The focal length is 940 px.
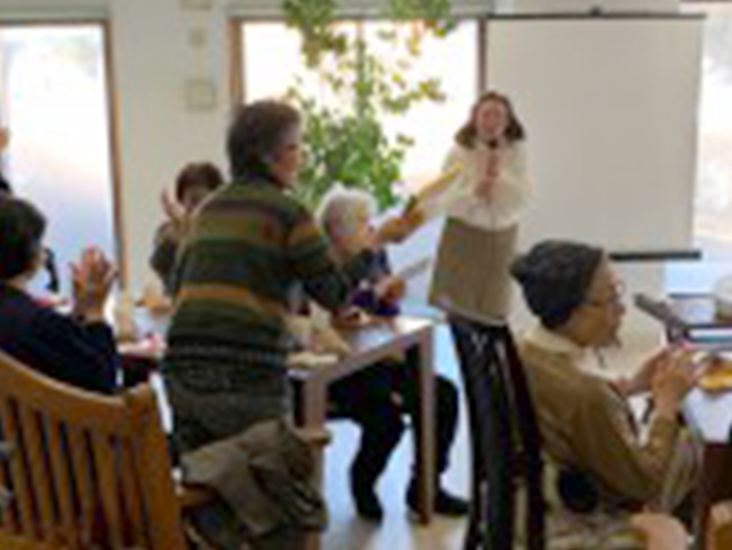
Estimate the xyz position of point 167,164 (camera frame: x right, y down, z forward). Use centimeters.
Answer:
(-121, -68, 570)

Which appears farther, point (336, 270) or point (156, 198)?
point (156, 198)

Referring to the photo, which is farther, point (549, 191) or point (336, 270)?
point (549, 191)

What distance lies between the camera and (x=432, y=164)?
582 centimetres

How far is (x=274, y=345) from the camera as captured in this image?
2016 mm

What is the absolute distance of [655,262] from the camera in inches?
205

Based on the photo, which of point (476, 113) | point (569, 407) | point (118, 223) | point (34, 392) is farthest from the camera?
point (118, 223)

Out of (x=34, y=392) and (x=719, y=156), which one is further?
(x=719, y=156)

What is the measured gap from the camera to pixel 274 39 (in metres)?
5.66

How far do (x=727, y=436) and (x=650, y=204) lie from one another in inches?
137

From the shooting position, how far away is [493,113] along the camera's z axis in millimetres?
4005

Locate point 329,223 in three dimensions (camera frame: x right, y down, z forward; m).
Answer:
(-0.12, -0.17, 3.02)

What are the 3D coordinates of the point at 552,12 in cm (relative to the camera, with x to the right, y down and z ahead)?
(97, -137, 495)

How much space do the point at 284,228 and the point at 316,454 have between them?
486 millimetres

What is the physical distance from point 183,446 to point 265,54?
3971 millimetres

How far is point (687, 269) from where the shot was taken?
19.4 ft

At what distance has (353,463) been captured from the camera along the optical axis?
3.19 m

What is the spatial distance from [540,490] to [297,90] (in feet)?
11.5

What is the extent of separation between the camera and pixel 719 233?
596 cm

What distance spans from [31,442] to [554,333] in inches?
41.3

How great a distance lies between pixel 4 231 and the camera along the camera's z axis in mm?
1902

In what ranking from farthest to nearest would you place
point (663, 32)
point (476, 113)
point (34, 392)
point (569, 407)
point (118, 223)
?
point (118, 223), point (663, 32), point (476, 113), point (569, 407), point (34, 392)

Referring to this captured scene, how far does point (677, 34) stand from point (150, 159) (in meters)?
3.06
